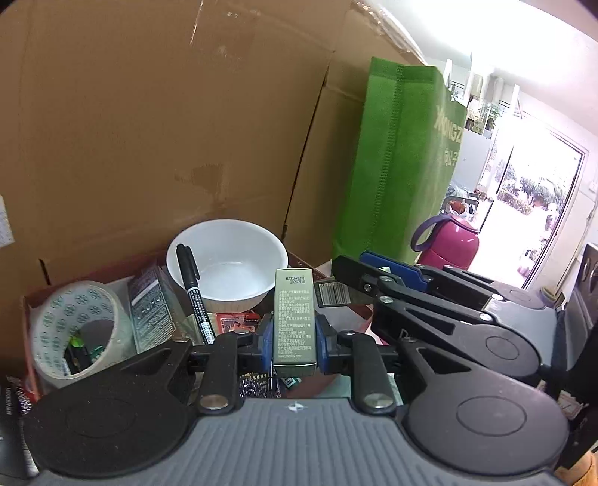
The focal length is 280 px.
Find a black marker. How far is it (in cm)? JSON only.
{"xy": [194, 292], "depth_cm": 19.7}
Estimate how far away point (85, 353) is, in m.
0.175
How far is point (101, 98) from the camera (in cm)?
13.6
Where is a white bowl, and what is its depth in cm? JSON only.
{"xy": [228, 258], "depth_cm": 29.2}
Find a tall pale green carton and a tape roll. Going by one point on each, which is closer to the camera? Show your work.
Tall pale green carton: at (293, 318), depth: about 12.4 cm
Tape roll: at (79, 333), depth: about 17.9 cm
Depths: 12.4 < 17.9
Closer to the camera: tall pale green carton
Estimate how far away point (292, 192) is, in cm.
38.7
